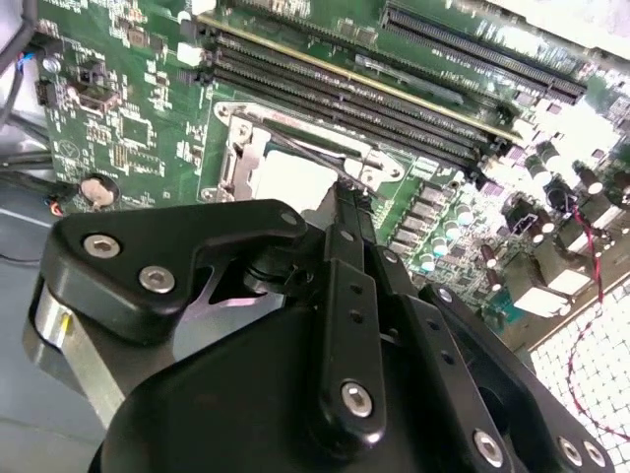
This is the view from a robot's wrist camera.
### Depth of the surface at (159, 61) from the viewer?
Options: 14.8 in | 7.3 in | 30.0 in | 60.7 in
7.3 in

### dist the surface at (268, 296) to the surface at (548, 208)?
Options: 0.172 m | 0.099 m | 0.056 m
0.172 m

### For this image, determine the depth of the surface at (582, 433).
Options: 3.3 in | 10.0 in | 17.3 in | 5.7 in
3.3 in

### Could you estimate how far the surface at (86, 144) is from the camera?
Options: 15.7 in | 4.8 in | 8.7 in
8.7 in

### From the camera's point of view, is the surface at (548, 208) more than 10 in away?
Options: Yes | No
No

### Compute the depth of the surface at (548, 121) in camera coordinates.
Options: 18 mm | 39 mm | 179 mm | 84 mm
179 mm

